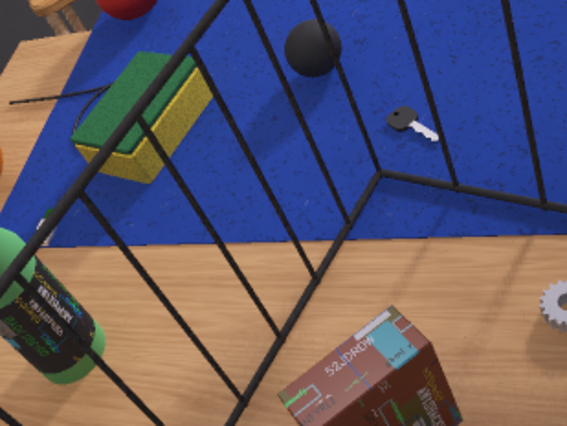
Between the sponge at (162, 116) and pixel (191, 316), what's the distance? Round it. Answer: It comes to 0.17 metres.
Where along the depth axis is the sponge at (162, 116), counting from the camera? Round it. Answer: Around 0.64 metres.
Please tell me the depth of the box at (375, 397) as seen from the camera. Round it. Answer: Roughly 0.39 metres.
